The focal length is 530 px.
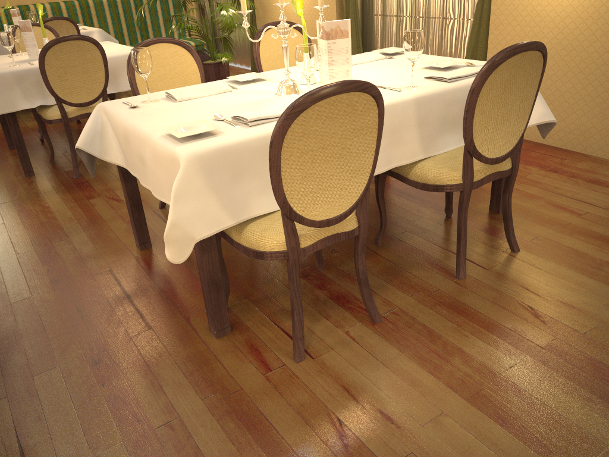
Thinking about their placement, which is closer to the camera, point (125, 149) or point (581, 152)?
point (125, 149)

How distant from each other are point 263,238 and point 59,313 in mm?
1085

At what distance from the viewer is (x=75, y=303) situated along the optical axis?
2312mm

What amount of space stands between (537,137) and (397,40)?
68.6 inches

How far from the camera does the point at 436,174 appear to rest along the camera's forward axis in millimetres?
2166

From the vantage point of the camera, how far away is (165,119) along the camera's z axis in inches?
80.7

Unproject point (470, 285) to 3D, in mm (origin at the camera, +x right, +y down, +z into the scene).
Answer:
(700, 242, 2222)

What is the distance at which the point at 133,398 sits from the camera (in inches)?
69.6

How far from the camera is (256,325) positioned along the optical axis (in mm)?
2080

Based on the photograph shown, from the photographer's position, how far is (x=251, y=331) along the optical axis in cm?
205

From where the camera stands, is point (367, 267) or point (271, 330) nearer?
point (271, 330)

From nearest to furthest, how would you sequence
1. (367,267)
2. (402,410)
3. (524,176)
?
(402,410) < (367,267) < (524,176)

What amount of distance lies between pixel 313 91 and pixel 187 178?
49 cm

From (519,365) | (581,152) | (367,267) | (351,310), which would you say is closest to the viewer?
(519,365)

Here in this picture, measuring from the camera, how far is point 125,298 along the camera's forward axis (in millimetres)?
2322

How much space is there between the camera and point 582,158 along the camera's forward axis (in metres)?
3.43

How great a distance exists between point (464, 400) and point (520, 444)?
0.21 meters

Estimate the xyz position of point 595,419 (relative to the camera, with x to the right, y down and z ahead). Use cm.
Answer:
(86, 56, 156)

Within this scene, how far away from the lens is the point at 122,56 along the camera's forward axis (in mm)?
3932

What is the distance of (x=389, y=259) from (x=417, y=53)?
3.00 ft

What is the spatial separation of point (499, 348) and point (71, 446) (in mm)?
1441

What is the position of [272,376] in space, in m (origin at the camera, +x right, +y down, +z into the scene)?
(-0.11, 0.51, 1.82)
